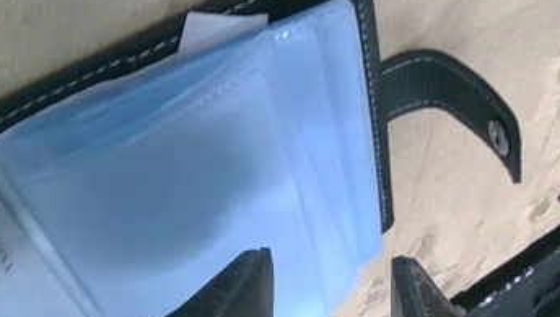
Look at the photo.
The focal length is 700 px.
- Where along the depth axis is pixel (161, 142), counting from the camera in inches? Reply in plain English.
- Pixel (161, 142) sits about 5.8 in away.
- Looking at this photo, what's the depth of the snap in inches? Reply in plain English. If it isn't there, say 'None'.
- It's 6.8 in away.
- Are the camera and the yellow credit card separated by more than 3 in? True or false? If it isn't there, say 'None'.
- None
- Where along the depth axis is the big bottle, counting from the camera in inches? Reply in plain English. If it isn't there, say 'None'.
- None
